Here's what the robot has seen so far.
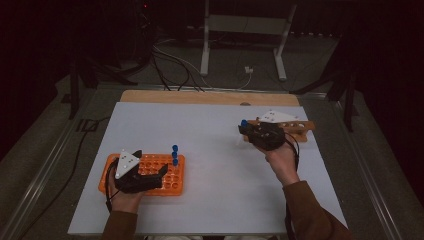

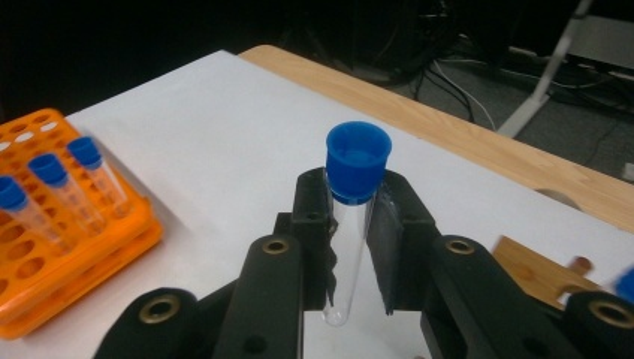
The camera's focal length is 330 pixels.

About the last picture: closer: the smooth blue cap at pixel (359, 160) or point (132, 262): the smooth blue cap at pixel (359, 160)
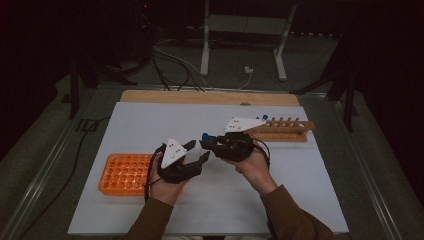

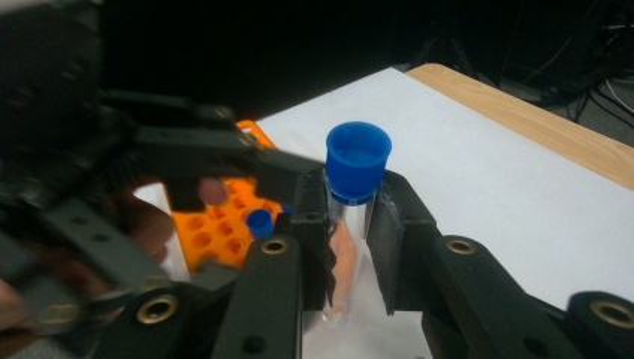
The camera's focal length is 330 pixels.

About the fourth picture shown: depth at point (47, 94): 4.6 inches
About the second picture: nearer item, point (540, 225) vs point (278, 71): point (540, 225)
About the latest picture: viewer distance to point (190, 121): 5.8 inches
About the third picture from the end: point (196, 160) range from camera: 14.8 inches
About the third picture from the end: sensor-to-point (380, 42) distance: 58.9 inches
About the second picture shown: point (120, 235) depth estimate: 9.8 inches
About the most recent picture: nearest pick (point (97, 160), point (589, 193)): point (97, 160)
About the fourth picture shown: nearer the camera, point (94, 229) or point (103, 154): point (94, 229)
